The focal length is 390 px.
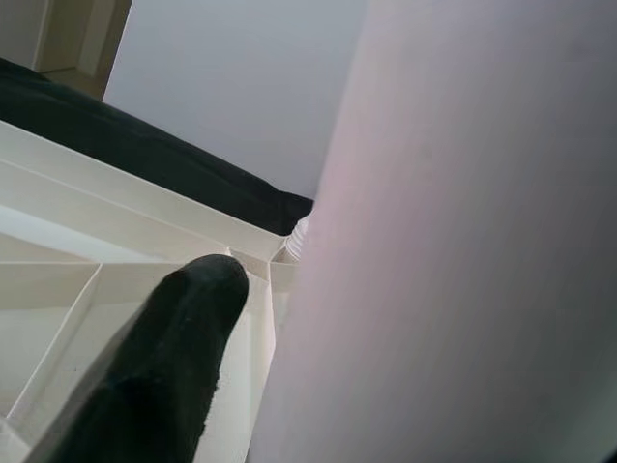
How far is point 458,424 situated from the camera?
2.17 inches

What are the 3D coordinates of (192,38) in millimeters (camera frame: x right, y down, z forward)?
(-147, -247, 496)

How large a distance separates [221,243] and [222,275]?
303 mm

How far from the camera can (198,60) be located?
507mm

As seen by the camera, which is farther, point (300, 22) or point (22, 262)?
point (300, 22)

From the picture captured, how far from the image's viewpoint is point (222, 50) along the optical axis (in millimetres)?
505

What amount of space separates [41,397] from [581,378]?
7.39 inches

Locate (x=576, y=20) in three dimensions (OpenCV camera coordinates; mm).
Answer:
(25, -20, 36)

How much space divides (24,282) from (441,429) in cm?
21.8

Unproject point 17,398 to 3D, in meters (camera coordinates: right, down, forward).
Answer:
(-0.114, 0.065, 0.154)

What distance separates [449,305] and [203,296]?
4.8 cm

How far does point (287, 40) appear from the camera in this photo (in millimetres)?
501

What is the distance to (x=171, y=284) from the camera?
0.252ft

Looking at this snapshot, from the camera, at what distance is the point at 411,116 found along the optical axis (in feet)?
0.137

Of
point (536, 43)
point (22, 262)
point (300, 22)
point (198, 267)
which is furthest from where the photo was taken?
point (300, 22)

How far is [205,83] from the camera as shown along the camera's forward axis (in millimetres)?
518

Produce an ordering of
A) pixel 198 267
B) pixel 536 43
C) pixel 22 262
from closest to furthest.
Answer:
pixel 536 43, pixel 198 267, pixel 22 262

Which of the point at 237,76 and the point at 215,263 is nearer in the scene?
the point at 215,263

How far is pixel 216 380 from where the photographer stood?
74 millimetres

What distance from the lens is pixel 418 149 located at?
0.042m

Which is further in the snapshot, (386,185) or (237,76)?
(237,76)

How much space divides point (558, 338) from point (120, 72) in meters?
0.572

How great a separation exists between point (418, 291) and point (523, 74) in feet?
0.083
